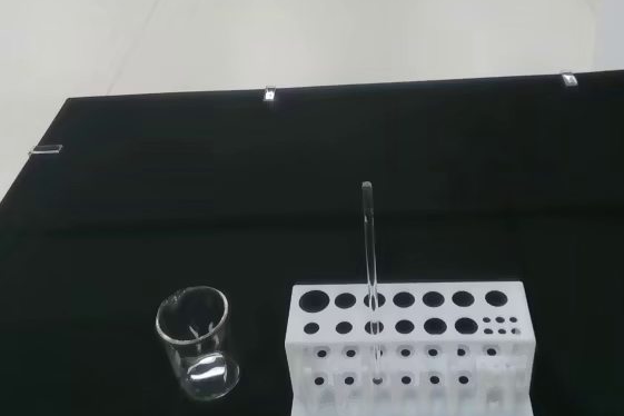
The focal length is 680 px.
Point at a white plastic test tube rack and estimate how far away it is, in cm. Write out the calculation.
Position in the image: (456, 340)
Endpoints: (286, 351), (534, 351)
Span in the image = 534 - 286 = 248 px
Actual span ≈ 22.7 cm
Distance = focal length × actual span / span in the image = 680 × 22.7 / 248 = 62.2 cm
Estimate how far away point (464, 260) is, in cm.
81.2
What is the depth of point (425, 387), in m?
0.655
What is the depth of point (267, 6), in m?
3.120
